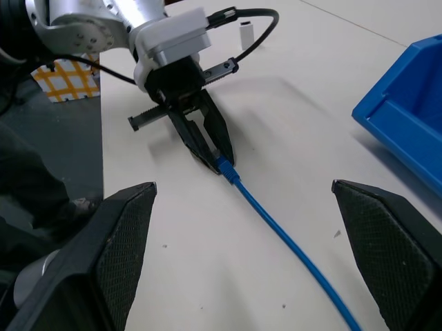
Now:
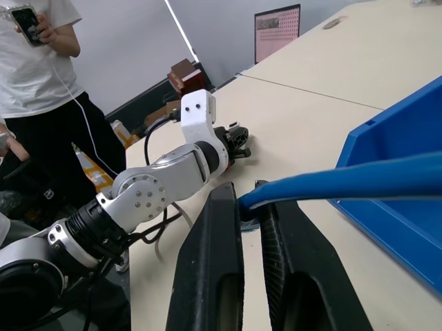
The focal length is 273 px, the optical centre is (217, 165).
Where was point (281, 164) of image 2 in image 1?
[285, 83]
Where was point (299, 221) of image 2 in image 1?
on the gripper
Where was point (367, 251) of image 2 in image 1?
[369, 180]
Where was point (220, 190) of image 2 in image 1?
on the gripper
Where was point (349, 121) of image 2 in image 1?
[364, 58]
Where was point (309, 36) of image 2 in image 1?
out of view
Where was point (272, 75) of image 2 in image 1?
out of view
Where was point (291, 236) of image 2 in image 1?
on the gripper
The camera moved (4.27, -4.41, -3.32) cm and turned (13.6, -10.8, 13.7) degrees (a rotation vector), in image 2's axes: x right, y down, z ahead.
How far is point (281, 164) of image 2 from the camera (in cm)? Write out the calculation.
Match in image 1: (285, 83)
Lens distortion: small
With the camera's turn undone = (285, 83) rotated by (-13.6, 10.8, -13.7) degrees = (323, 127)
Shift in x = 323 - 281 = 42 px
Pixels from centre = 323 - 217 = 106 px
Depth = (focal length * move right - pixels from centre * move ahead) / shift = (273 * 4.27 - 106 * (-3.32)) / 42 = (1165.71 - (-351.92)) / 42 = 1517.63 / 42 = 36.1 cm
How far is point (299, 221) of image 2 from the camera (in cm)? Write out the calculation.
Match in image 1: it moves with the camera, so can't triangulate
Estimated depth ≈ 7.2 cm
